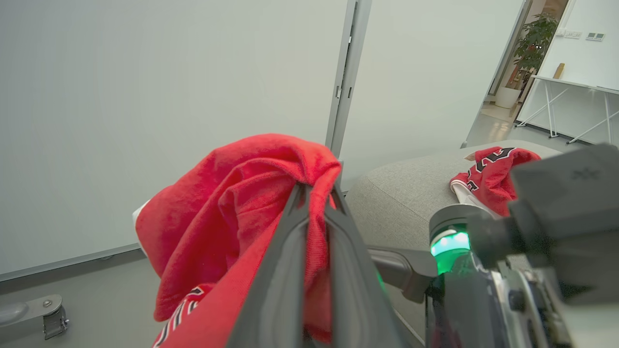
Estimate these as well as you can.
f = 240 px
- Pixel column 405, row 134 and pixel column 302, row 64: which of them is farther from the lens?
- Pixel column 405, row 134
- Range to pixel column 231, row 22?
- 19.7 inches
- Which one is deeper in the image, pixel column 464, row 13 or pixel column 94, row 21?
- Pixel column 464, row 13
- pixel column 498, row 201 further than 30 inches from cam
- No
